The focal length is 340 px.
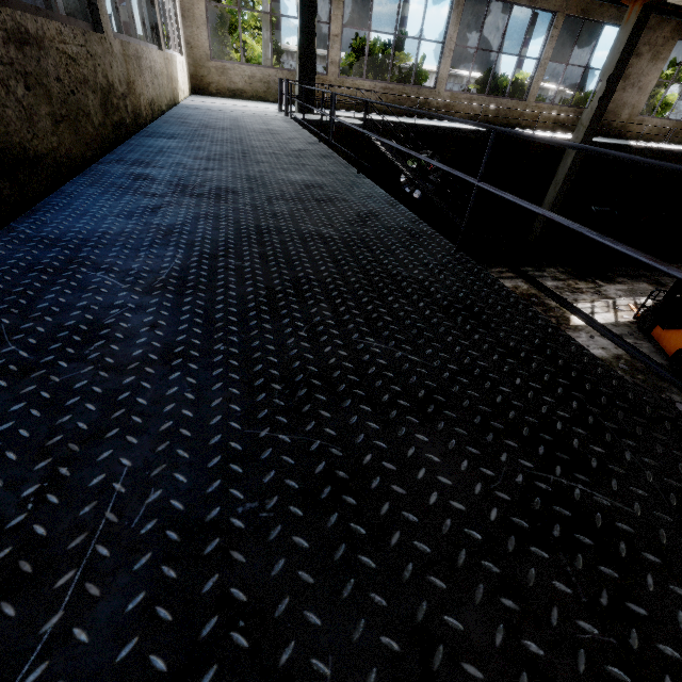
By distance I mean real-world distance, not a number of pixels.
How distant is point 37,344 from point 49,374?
0.17m

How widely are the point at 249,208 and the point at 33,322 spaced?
156 cm

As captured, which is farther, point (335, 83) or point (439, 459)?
point (335, 83)

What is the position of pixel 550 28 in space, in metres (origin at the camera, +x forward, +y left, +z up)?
(12.41, -7.62, 11.38)

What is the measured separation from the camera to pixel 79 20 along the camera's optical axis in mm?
3045

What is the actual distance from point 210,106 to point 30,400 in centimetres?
986

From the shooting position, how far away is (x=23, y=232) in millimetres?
1735

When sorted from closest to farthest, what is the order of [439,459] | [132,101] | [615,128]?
1. [439,459]
2. [132,101]
3. [615,128]

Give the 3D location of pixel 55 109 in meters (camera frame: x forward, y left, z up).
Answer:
(2.37, 1.98, 1.61)

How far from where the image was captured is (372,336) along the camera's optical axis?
1.32 metres

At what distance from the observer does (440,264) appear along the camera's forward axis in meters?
1.94

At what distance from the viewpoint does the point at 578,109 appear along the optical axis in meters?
14.4

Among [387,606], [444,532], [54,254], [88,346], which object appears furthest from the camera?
[54,254]

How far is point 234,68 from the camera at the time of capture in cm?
1084

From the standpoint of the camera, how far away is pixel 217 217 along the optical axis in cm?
219

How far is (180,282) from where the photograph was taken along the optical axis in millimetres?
1494

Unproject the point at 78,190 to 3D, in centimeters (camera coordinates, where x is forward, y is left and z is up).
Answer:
(235, 181, 104)

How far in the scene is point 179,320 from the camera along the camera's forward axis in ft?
4.19

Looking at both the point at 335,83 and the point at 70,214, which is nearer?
the point at 70,214

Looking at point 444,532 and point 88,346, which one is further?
point 88,346

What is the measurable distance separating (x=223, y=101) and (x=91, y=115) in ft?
28.4

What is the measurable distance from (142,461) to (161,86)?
7.74 metres

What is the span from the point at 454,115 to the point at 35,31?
14510 mm
